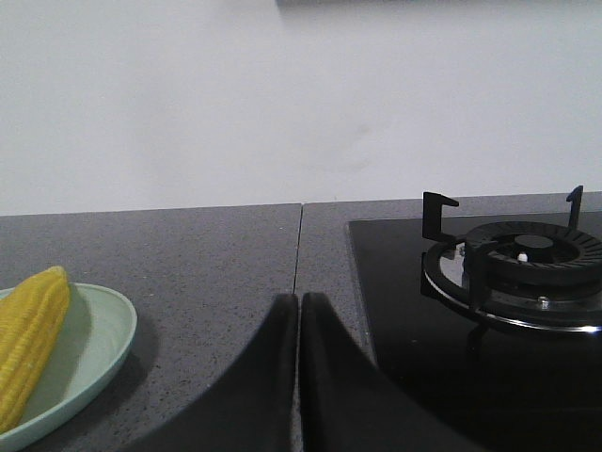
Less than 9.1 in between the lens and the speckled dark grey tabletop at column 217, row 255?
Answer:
no
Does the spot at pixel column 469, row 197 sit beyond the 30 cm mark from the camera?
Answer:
yes
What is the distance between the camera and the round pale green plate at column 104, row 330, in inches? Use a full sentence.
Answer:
The range from the camera to the round pale green plate at column 104, row 330 is 13.8 in.
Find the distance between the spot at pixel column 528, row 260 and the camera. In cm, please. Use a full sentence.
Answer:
Looking through the camera, the spot at pixel column 528, row 260 is about 39.0 cm away.
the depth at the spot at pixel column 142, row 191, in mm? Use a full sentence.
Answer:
In this image, the depth of the spot at pixel column 142, row 191 is roughly 686 mm.
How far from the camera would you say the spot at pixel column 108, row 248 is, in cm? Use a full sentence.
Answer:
The camera is separated from the spot at pixel column 108, row 248 by 55.4 cm.
